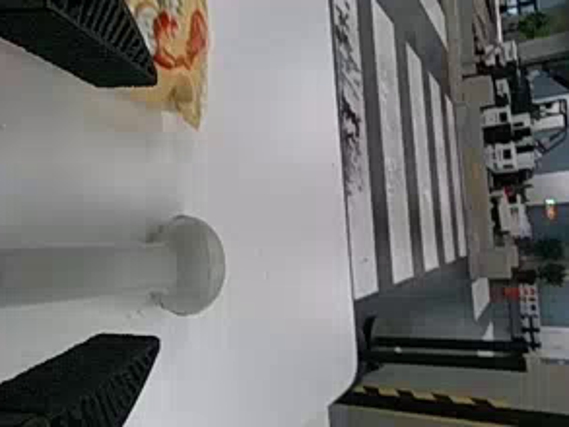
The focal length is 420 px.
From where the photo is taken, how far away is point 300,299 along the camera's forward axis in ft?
1.652

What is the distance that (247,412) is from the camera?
409 mm

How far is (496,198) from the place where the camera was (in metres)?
8.177

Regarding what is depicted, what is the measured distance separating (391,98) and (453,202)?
2521 millimetres

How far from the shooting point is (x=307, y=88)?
563 millimetres

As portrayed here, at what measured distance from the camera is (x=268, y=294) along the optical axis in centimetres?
45.5

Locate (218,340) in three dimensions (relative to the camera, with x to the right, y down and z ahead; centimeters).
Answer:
(-5.8, 11.4, 38.4)

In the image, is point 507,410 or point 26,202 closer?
point 26,202

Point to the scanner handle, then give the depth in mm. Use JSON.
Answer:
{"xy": [82, 276], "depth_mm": 237}

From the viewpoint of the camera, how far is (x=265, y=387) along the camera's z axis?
0.436m

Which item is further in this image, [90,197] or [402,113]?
[402,113]

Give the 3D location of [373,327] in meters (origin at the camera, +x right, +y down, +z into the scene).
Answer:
(0.568, 0.719, 2.644)

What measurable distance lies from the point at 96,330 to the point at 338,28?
265.3 cm

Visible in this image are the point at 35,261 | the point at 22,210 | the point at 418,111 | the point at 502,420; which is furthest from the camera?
the point at 418,111

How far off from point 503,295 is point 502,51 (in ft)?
19.161

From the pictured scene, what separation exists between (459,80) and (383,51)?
10.560 ft

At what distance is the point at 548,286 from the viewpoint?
12.248 m

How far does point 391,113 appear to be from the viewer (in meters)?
3.379
